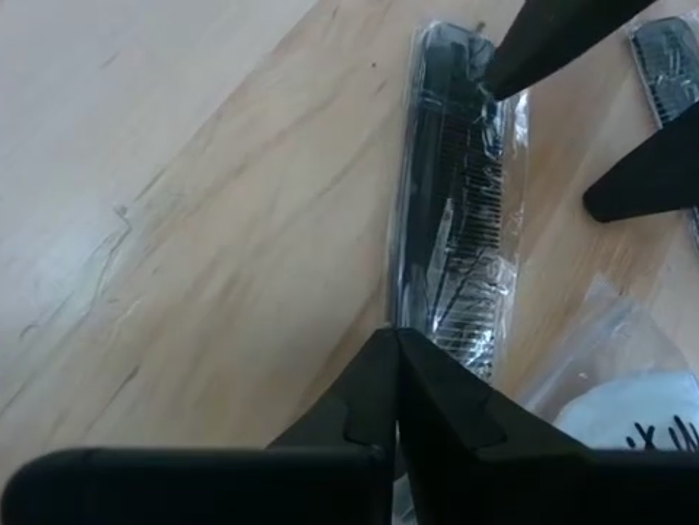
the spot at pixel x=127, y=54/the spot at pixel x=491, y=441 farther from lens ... the spot at pixel x=127, y=54
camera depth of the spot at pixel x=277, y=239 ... 8.2 cm
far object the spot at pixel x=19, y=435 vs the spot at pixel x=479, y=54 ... the spot at pixel x=479, y=54
